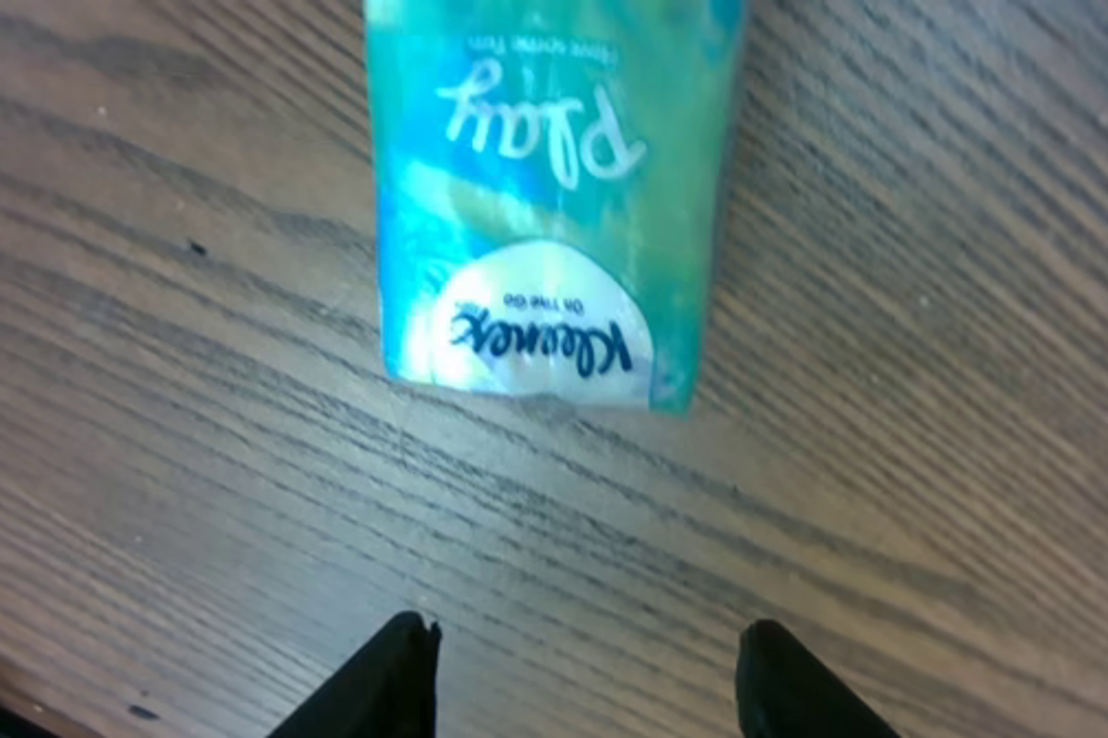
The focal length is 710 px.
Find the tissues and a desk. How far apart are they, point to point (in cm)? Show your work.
Tissues: at (548, 198), depth ≈ 9.9 cm
Desk: at (1012, 440), depth ≈ 13.4 cm
Gap in the image plane ≈ 9.2 cm
Depth gap = 13.4 − 9.9 = 3.5 cm
Total distance = √(gap in the image plane² + depth gap²) = √(9.2² + 3.5²) = 9.8 cm
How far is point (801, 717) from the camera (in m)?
0.069
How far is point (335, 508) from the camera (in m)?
0.163
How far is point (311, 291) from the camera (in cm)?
14.1
